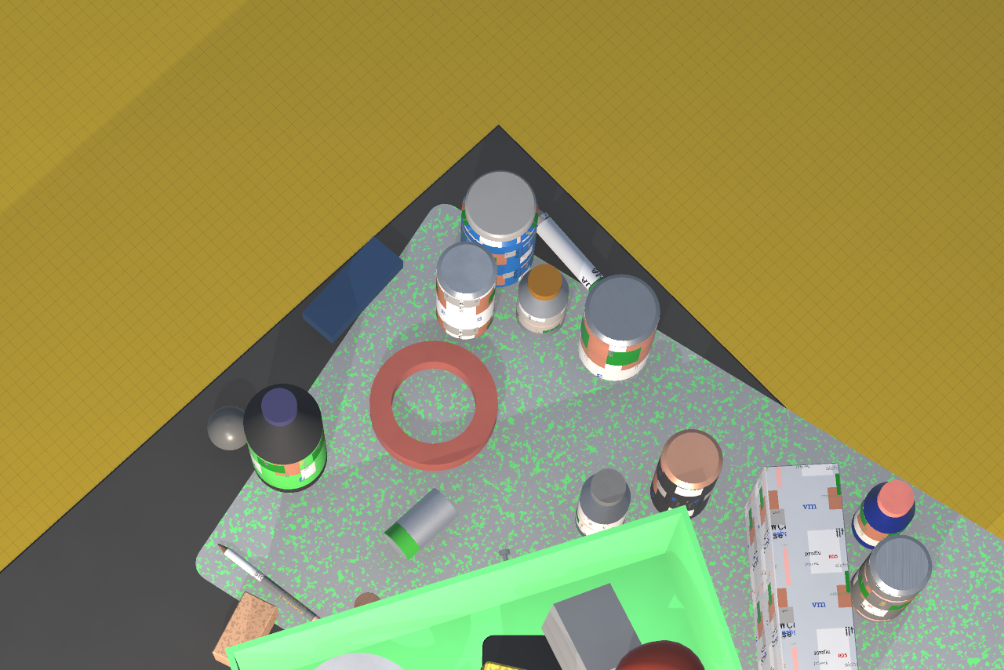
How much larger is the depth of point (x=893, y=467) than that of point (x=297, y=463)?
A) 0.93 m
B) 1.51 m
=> A)
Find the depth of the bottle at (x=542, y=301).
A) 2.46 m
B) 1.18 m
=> A)
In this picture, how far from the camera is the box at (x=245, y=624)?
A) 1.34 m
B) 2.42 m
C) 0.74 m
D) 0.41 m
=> B)
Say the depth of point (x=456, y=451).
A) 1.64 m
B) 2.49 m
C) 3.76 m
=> B)
